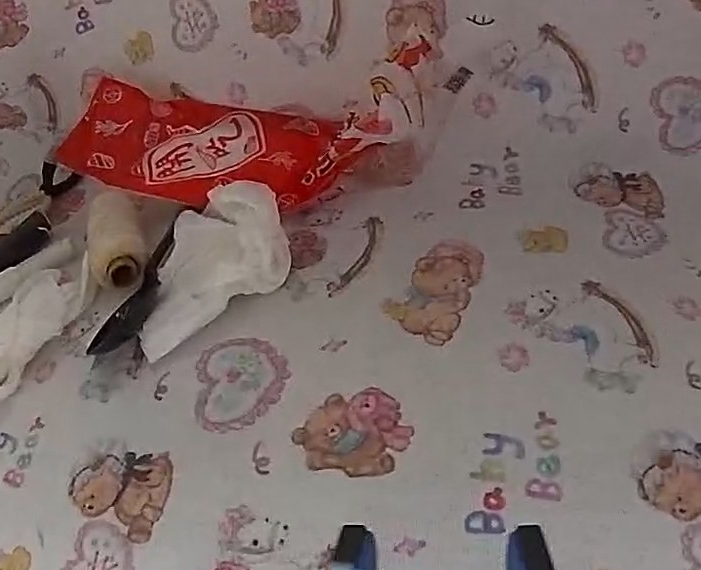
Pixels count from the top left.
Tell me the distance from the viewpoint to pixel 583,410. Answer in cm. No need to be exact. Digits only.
16
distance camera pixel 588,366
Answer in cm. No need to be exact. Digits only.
17
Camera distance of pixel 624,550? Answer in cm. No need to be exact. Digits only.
13
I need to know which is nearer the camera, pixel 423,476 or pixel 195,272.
pixel 423,476
